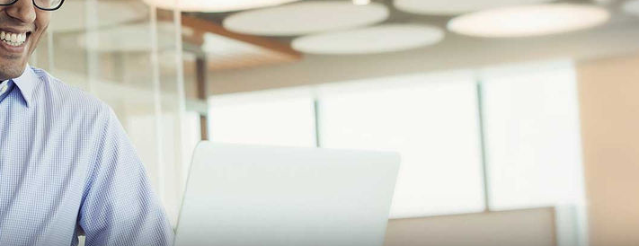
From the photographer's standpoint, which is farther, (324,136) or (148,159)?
(324,136)

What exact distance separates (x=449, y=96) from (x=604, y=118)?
1582mm

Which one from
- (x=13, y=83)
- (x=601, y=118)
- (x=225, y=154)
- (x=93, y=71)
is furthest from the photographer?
(x=601, y=118)

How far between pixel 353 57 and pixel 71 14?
25.3 feet

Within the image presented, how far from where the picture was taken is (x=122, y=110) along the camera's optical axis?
4.35 metres

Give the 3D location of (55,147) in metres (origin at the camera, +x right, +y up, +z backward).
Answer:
(-0.39, -0.04, -1.60)

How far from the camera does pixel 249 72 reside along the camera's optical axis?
41.3 feet

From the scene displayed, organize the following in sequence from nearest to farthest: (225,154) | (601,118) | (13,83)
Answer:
(225,154)
(13,83)
(601,118)

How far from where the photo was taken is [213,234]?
3.27ft

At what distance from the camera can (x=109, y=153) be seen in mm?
1641

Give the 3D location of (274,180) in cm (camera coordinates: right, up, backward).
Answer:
(-4, -5, -103)

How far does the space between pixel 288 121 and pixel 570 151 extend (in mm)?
3223

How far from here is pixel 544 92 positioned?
1128 centimetres

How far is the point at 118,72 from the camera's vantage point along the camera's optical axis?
14.3 ft

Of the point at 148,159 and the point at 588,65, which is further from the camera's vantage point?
the point at 588,65

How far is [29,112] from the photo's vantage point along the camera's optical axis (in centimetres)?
163

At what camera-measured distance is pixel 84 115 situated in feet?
5.43

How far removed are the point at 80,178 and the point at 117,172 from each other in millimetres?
57

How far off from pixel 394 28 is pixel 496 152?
6.03ft

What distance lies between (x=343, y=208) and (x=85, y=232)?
2.17 ft

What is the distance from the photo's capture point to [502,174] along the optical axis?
36.5 feet

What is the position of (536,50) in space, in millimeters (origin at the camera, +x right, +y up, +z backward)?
(2123, 710, -11095)

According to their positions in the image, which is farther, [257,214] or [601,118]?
[601,118]
